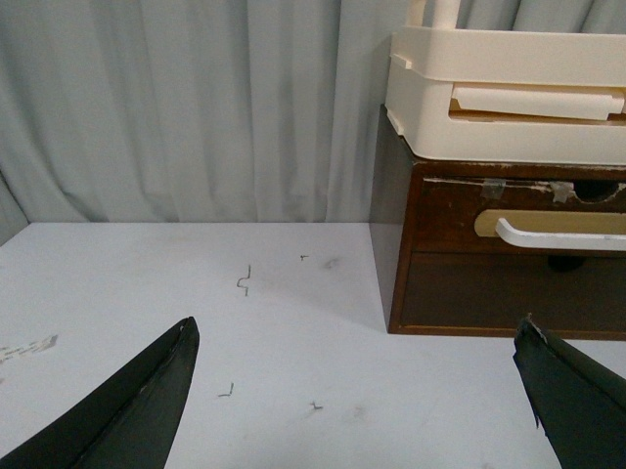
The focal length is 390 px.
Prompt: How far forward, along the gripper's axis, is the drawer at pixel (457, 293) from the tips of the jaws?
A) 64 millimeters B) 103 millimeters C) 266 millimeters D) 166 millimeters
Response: C

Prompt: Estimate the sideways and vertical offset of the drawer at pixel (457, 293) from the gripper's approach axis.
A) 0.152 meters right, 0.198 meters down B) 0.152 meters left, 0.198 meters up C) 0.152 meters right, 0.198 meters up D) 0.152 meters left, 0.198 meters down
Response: A

